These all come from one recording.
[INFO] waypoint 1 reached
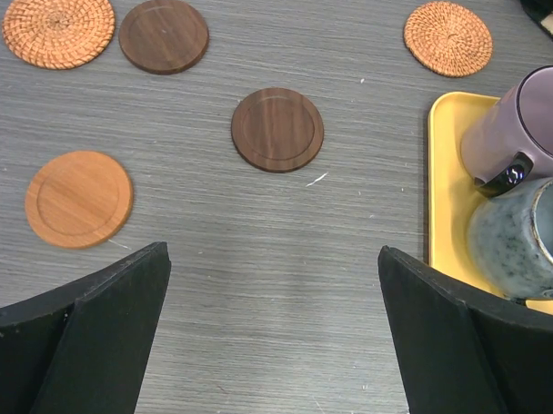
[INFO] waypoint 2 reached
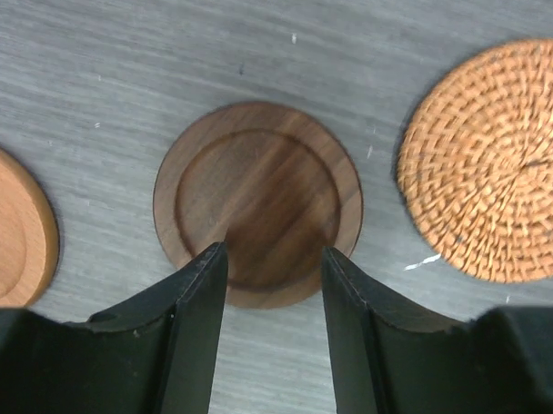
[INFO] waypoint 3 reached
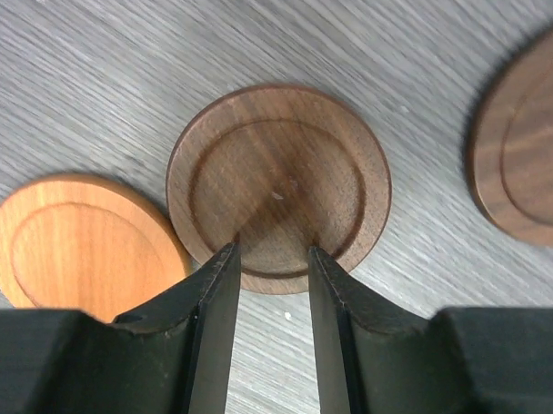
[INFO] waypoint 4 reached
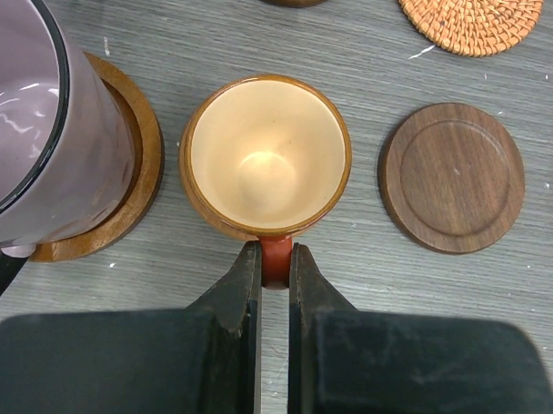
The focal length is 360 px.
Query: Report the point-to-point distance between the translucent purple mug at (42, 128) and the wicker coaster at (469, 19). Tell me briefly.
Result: approx 24.9 centimetres
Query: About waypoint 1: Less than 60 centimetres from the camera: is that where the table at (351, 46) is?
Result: yes
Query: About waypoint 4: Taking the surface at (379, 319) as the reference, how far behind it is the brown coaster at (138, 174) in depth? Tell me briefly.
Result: Looks like 14.6 centimetres.
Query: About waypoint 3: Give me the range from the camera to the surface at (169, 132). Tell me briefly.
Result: Maybe 13.9 centimetres.
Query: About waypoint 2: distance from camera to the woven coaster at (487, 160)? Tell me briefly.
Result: Approximately 14.4 centimetres.
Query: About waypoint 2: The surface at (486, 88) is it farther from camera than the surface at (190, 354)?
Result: yes
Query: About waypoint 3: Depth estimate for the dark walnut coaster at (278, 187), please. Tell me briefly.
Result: About 14.1 centimetres from the camera.
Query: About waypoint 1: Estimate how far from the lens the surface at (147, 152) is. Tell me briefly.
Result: Depth: 33.4 centimetres.
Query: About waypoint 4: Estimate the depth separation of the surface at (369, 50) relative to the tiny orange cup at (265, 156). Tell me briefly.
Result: Estimated 7.2 centimetres.
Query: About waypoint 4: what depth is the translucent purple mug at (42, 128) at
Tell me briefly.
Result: Roughly 17.4 centimetres.
